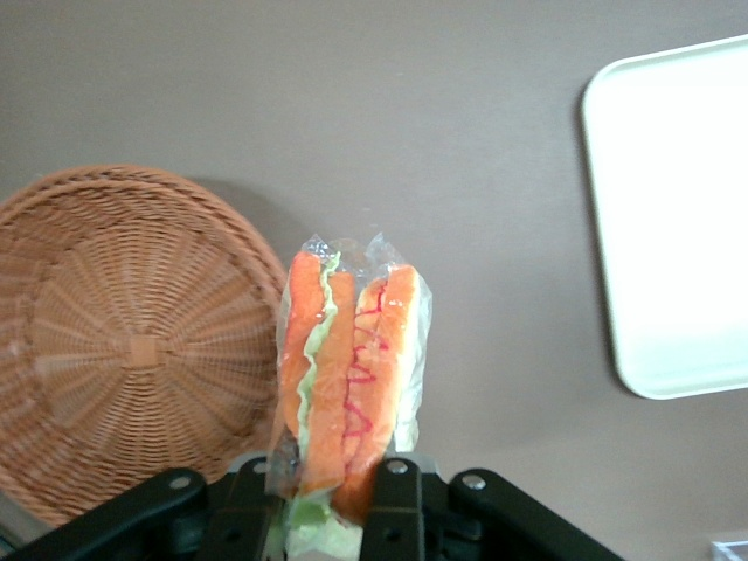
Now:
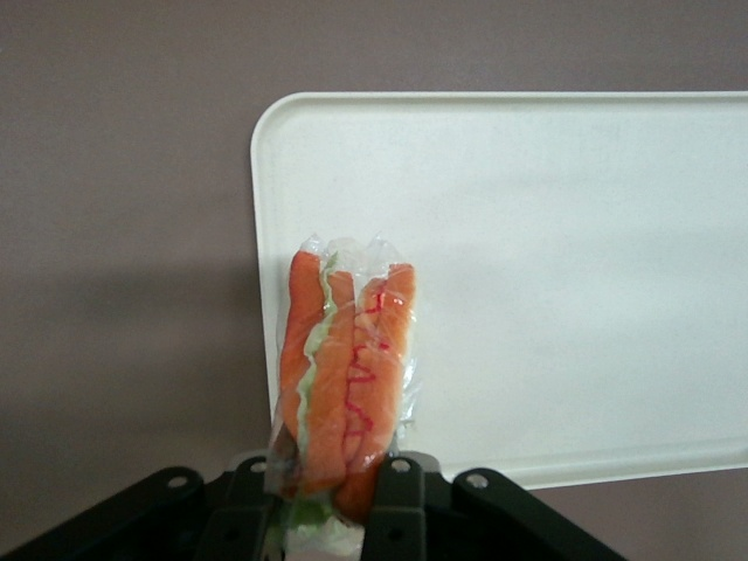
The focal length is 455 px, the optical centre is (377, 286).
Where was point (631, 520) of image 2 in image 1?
out of view
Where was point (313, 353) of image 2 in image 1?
moved
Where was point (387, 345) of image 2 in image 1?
moved
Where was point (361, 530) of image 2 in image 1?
moved
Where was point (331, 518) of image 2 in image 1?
moved
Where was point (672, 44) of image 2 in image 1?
out of view
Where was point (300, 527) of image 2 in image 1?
moved
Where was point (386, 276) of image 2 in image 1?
moved
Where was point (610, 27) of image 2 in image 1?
out of view
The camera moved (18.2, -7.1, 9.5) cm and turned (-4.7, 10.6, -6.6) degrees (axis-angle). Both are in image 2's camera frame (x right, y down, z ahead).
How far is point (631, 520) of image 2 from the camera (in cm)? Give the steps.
In image 1: out of view, so can't triangulate
Estimated depth ≈ 34.9 cm
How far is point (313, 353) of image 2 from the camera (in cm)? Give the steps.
In image 1: it moved, so can't triangulate
Estimated depth ≈ 13.9 cm
